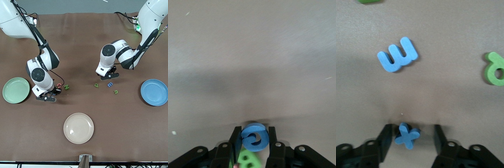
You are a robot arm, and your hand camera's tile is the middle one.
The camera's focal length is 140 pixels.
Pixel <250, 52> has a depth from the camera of 157 mm.
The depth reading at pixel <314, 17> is 145 mm.
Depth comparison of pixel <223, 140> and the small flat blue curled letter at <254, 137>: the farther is pixel <223, 140>.
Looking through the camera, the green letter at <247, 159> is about 169 mm away.
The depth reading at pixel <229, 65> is 161 mm.
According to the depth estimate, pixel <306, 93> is 158 mm from the camera.
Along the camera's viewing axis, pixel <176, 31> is 161 mm out.
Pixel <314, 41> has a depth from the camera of 148 mm.
